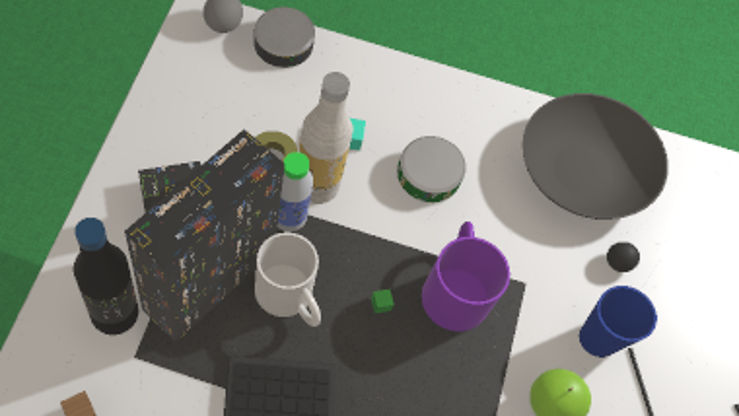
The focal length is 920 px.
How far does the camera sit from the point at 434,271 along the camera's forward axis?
1.097 meters

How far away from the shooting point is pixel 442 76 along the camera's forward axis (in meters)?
1.326

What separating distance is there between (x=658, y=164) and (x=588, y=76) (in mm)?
894

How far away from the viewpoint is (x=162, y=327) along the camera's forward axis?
1089 mm

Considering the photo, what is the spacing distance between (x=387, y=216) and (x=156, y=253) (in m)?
0.392

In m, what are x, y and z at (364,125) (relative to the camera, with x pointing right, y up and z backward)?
(-0.008, 0.110, -1.238)

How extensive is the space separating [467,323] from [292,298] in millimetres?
215

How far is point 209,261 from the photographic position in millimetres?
985

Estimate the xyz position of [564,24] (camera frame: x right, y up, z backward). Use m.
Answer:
(0.436, 0.416, -2.181)

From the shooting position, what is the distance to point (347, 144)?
3.603ft

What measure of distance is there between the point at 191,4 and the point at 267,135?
256mm

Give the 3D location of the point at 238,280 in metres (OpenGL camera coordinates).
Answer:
(-0.162, -0.090, -1.125)

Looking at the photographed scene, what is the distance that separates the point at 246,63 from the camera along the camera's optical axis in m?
1.292

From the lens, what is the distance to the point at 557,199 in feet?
4.070

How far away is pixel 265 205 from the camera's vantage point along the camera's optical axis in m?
1.010

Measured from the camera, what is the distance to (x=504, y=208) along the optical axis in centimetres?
124.2
